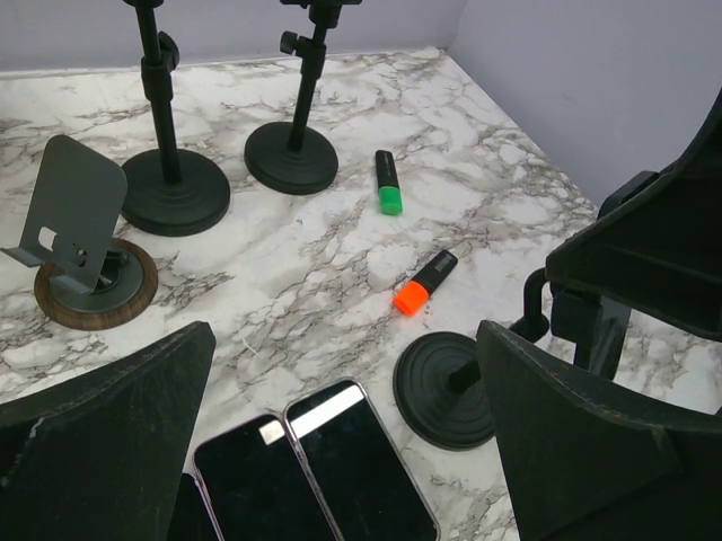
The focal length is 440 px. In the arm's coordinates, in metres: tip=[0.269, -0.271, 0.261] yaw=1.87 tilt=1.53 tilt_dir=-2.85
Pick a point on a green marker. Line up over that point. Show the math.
Green marker: pixel (389, 192)
Spot straight below the gripper: (262, 483)
Offset right in the image ≈ 0.104 m
Offset up in the image ≈ 0.331 m
Image right, in the arm's axes = (cos(yaw), sin(yaw)) = (cos(1.87), sin(1.87)) = (-0.295, 0.956)
Image up, in the arm's axes = (-sin(yaw), cos(yaw)) = (-0.956, -0.295)
Move = offset right × image right + offset up × image up = 0.104 × (-0.295, 0.956) + 0.331 × (-0.956, -0.295) = (-0.347, 0.002) m
Goal = tip + move = (0.269, -0.271) + (-0.347, 0.002) = (-0.078, -0.269) m
Distance to move = √((-0.347)² + 0.002²) = 0.347 m
Lined up before moving (within 0.02 m)? 0.347 ≥ 0.02, so no
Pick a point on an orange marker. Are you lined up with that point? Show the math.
Orange marker: pixel (414, 293)
Spot straight below the gripper: (262, 483)
Offset right in the image ≈ 0.129 m
Offset up in the image ≈ 0.190 m
Image right, in the arm's axes = (cos(yaw), sin(yaw)) = (cos(1.87), sin(1.87)) = (-0.295, 0.956)
Image up, in the arm's axes = (-sin(yaw), cos(yaw)) = (-0.956, -0.295)
Move = offset right × image right + offset up × image up = 0.129 × (-0.295, 0.956) + 0.190 × (-0.956, -0.295) = (-0.220, 0.067) m
Goal = tip + move = (0.269, -0.271) + (-0.220, 0.067) = (0.049, -0.204) m
Distance to move = √((-0.220)² + 0.067²) = 0.230 m
Lined up (within 0.02 m)? 0.230 ≥ 0.02, so no
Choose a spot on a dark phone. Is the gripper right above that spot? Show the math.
Dark phone: pixel (192, 524)
Spot straight below the gripper: (262, 483)
Offset right in the image ≈ -0.044 m
Offset up in the image ≈ -0.029 m
Image right, in the arm's axes = (cos(yaw), sin(yaw)) = (cos(1.87), sin(1.87)) = (-0.295, 0.956)
Image up, in the arm's axes = (-sin(yaw), cos(yaw)) = (-0.956, -0.295)
Move = offset right × image right + offset up × image up = -0.044 × (-0.295, 0.956) + (-0.029) × (-0.956, -0.295) = (0.041, -0.034) m
Goal = tip + move = (0.269, -0.271) + (0.041, -0.034) = (0.310, -0.305) m
Distance to move = √(0.041² + (-0.034)²) = 0.053 m
Lined up (within 0.02 m)? 0.053 ≥ 0.02, so no
